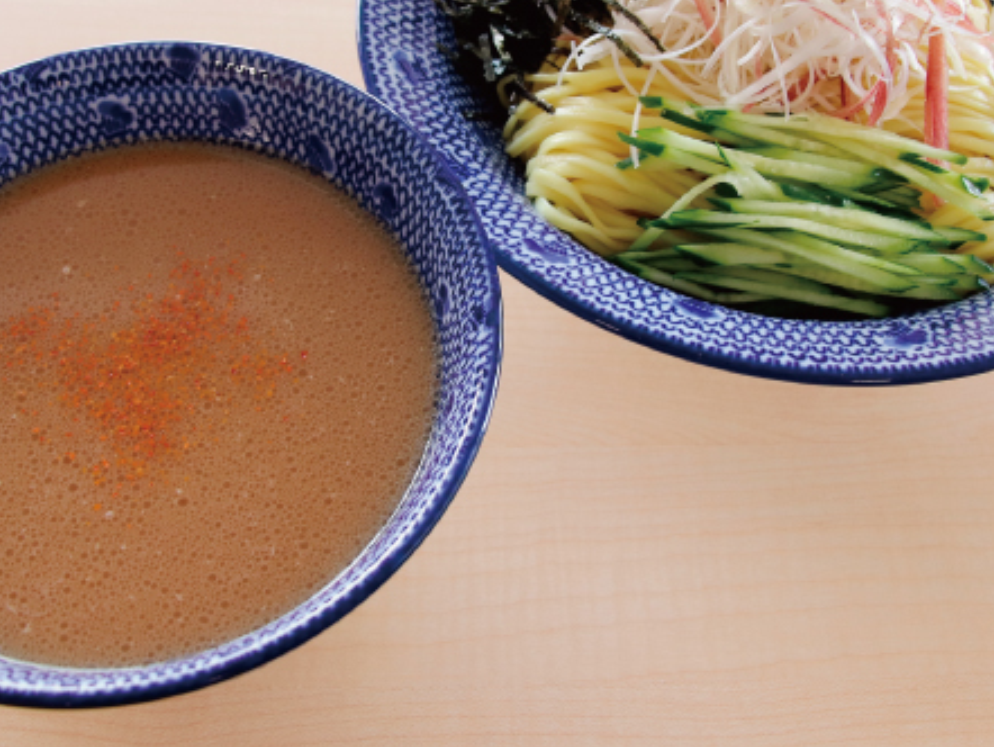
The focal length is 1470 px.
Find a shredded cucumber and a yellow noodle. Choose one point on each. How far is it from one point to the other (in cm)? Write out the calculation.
Shredded cucumber: at (806, 214), depth ~ 38.2 cm
Yellow noodle: at (660, 185), depth ~ 40.3 cm
Difference across the image ~ 3.7 cm
Depth difference = 40.3 - 38.2 = 2.1 cm
Straight-line distance = sqrt(difference across the image**2 + depth difference**2) = sqrt(3.7**2 + 2.1**2) = 4.3 cm
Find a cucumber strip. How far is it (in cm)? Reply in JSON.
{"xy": [853, 219], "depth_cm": 38.2}
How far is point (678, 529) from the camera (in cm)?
34.6
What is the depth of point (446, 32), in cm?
41.0
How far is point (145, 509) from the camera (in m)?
0.284
